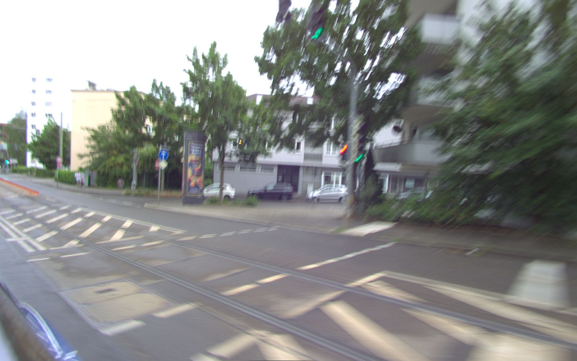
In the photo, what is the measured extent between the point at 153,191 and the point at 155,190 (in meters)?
0.53

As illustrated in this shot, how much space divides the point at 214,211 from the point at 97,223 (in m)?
6.18

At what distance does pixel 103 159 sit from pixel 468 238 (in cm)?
3599

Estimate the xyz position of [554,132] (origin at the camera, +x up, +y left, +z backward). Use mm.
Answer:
(1249, -7368, -8169)

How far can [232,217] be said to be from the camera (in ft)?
46.3

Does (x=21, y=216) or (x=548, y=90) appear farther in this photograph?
(x=21, y=216)

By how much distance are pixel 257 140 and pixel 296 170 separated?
13.6 meters

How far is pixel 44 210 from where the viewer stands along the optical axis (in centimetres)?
1653

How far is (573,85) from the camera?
7.36m

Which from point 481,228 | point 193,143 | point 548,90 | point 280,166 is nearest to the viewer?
point 548,90

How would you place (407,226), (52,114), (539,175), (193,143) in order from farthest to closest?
(52,114), (193,143), (407,226), (539,175)

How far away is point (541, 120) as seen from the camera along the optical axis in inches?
266

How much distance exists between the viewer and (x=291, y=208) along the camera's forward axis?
22465mm

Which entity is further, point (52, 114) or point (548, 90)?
point (52, 114)

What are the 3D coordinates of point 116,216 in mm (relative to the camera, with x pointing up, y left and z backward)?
(-1715, 8108, -14500)

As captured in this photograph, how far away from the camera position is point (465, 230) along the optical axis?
9.53m

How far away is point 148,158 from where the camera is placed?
3373 cm

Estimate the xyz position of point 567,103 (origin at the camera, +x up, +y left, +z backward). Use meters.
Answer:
(1.83, -7.05, -7.46)

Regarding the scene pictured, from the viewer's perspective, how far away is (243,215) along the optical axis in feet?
49.4

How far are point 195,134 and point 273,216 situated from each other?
8626 mm

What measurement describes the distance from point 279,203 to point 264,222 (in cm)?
1467

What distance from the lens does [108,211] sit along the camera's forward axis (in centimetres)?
1647
